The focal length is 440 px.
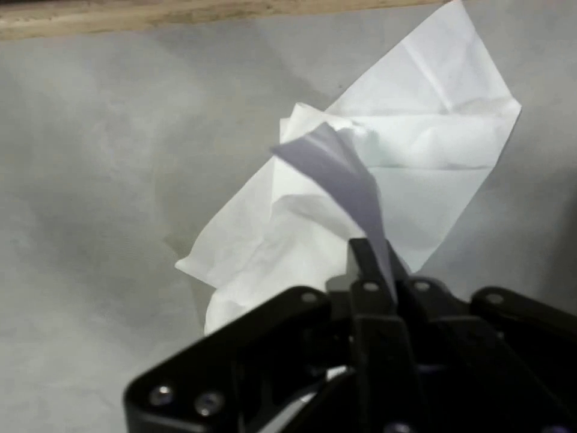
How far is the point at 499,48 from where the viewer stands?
230 mm

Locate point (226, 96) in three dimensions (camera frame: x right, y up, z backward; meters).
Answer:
(-0.032, 0.062, -0.229)

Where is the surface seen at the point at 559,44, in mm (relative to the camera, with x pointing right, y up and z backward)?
(144, 91, -232)

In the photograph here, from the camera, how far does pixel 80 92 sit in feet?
0.726

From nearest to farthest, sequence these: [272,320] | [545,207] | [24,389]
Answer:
[272,320], [545,207], [24,389]

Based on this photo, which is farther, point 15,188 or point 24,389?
point 24,389

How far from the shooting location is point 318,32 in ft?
0.712

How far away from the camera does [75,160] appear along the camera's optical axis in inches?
9.42

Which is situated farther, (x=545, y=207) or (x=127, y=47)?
(x=545, y=207)

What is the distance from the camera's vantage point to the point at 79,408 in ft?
1.127

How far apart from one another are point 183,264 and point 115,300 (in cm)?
5.6

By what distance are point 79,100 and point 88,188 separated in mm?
50

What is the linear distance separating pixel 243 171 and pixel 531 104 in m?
0.167

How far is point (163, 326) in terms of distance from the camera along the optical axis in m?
0.308

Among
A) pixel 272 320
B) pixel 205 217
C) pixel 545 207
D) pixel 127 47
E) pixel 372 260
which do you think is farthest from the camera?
pixel 545 207

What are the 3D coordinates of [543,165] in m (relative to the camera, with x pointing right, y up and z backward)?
(0.157, 0.031, -0.270)

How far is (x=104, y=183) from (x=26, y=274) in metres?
0.084

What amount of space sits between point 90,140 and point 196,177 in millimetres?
58

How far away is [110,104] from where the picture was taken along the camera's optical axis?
0.225 meters

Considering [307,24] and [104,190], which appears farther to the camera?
[104,190]

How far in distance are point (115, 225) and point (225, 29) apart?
0.129 meters

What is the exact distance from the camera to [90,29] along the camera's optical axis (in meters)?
0.207

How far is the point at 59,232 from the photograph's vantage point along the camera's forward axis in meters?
0.261
